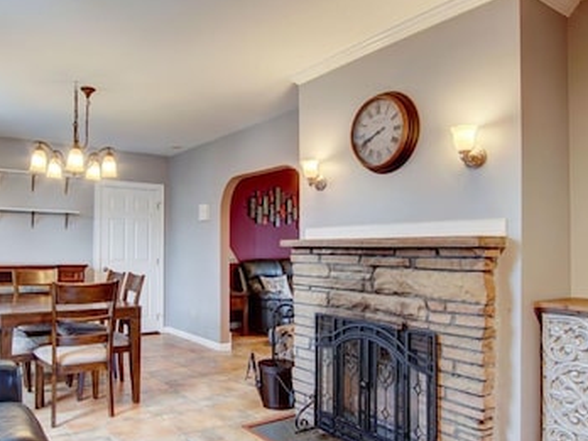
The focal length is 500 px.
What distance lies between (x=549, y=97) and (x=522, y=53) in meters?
0.31

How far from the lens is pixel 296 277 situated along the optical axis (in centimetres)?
353

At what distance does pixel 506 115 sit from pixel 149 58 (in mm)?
2237

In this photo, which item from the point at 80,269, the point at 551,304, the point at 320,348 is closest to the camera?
the point at 551,304

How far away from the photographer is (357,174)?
3.36m

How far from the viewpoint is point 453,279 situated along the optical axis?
2603 mm

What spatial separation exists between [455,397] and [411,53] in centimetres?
191

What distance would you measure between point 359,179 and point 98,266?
4.18m

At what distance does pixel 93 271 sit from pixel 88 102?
2682 mm

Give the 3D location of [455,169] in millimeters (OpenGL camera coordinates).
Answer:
(844, 266, -2796)

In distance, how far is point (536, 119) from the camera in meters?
2.66

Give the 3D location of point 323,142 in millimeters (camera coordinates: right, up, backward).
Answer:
(196, 545, -3620)

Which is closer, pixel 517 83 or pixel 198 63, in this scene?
pixel 517 83

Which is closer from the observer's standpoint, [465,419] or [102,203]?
[465,419]

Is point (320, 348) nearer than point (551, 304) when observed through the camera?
No

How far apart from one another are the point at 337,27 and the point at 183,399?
113 inches

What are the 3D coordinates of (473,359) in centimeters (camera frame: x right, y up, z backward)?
(86, -67, -252)

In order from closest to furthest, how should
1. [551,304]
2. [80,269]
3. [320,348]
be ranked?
1. [551,304]
2. [320,348]
3. [80,269]

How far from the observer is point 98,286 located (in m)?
3.26

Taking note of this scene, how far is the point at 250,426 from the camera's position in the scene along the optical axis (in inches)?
130

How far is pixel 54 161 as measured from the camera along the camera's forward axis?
12.4 ft

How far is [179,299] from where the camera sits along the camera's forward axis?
6477 millimetres

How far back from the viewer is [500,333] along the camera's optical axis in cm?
258
